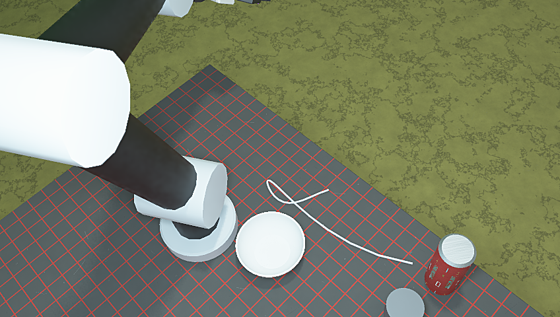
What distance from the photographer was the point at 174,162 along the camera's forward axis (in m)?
0.660

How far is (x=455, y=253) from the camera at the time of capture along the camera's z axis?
0.721 meters

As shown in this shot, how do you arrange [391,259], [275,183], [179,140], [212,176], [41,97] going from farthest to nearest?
[179,140] → [275,183] → [391,259] → [212,176] → [41,97]

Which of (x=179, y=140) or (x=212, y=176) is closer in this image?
(x=212, y=176)

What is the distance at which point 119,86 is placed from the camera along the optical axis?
1.526ft

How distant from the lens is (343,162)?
5.993ft

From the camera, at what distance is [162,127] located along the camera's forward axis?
1.056m

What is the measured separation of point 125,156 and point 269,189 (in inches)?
17.39

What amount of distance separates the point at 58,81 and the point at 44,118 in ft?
0.102

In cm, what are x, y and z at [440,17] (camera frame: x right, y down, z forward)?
(69.3, -61.0, 218.3)

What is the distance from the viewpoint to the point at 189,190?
28.69 inches

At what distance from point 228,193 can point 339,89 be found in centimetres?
115.7

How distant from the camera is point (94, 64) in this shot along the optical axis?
42.1cm

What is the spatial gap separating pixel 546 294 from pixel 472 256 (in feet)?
3.272

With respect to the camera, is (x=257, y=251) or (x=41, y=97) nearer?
(x=41, y=97)

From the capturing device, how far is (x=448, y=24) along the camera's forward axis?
7.074 feet

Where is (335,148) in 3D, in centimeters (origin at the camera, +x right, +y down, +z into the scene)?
(20.6, -3.5, 186.0)

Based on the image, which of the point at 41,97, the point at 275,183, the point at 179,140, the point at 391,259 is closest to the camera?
the point at 41,97

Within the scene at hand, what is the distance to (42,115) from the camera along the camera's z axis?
15.54 inches

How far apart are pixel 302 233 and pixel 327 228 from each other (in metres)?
0.063

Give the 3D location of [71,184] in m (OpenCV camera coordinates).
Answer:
(-0.412, 0.052, 0.997)

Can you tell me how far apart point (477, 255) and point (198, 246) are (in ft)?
3.523

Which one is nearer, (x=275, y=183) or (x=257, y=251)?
(x=257, y=251)
